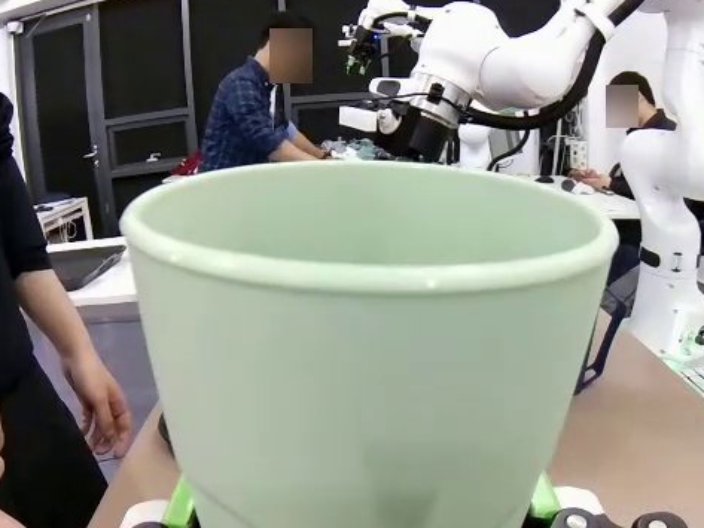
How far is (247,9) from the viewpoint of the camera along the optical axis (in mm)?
4177

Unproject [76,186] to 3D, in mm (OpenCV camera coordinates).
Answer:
(-2488, -729, 4426)

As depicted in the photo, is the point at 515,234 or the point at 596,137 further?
the point at 596,137

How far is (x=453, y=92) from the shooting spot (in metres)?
0.68

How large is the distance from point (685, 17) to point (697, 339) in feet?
1.81

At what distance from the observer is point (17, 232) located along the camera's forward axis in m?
0.52

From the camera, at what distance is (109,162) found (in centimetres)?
440.2

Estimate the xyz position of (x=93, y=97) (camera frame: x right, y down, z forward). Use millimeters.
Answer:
(-2262, -1486, 4213)

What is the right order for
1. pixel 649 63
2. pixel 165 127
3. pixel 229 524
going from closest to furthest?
pixel 229 524
pixel 649 63
pixel 165 127

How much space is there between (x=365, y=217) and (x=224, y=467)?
0.241ft

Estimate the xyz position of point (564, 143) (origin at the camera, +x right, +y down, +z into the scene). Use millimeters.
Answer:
(1775, -1030, 4219)

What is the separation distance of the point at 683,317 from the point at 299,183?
2.976 ft

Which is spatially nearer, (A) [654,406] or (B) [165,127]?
(A) [654,406]

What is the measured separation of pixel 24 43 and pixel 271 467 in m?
5.29

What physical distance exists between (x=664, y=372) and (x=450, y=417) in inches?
23.49

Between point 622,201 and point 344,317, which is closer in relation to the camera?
point 344,317

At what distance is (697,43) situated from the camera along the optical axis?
0.71m

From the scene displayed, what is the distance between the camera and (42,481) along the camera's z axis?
395 millimetres

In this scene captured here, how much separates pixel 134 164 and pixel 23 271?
14.038 ft

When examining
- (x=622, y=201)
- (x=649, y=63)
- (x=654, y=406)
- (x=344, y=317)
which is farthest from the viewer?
(x=649, y=63)

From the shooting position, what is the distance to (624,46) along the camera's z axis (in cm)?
354.9

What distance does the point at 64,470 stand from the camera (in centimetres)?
43.5

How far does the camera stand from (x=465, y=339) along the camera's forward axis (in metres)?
0.06
